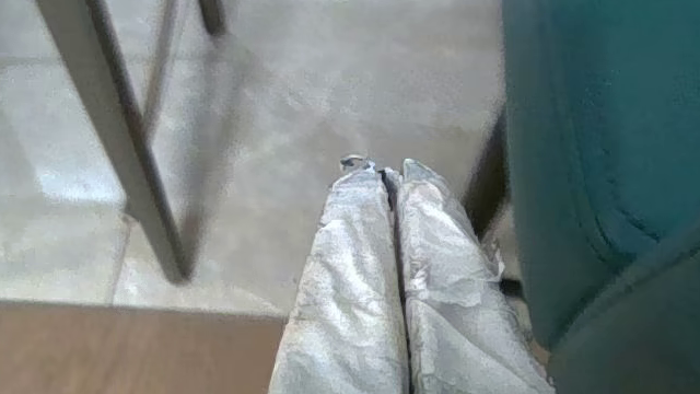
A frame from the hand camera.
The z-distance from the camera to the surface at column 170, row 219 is 0.744 m.
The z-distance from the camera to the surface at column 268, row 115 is 0.974 m.
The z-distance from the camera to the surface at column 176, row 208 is 0.885 m.
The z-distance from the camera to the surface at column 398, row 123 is 0.969 m.
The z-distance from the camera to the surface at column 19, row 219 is 0.867 m.
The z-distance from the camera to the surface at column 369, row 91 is 1.000 m.
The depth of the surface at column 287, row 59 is 1.034 m.
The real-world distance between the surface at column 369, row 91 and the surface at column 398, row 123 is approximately 0.069 m.
